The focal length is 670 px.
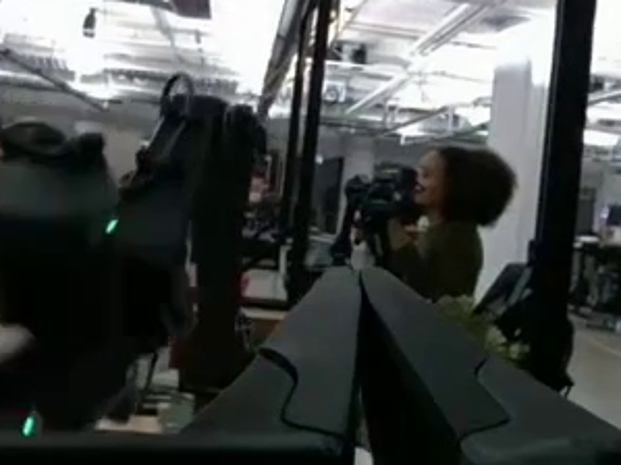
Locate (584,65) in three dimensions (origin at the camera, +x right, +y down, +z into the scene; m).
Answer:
(0.303, -0.185, 0.734)

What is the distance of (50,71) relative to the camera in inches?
191.89

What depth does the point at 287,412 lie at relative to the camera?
6.2 cm

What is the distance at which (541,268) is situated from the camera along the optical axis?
75.7cm

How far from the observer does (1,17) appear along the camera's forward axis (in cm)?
483.9

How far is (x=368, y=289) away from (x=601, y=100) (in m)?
5.371

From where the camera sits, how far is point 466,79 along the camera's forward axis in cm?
478.4

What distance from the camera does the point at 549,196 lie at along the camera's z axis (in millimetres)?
754

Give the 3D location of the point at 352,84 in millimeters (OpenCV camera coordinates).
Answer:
(300, -1082, 4844)

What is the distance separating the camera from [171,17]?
15.948ft

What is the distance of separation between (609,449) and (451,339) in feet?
0.130

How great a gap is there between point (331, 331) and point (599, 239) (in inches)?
207.64

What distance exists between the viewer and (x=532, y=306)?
758 millimetres

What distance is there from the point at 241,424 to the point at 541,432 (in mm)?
26

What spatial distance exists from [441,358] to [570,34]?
749mm

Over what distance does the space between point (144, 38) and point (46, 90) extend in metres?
0.822

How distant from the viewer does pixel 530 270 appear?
0.763m

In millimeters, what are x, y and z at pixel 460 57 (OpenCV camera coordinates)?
(1075, -1265, 4778)
